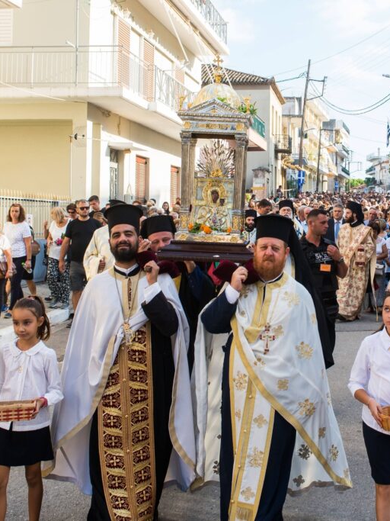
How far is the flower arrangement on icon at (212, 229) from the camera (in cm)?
668.4
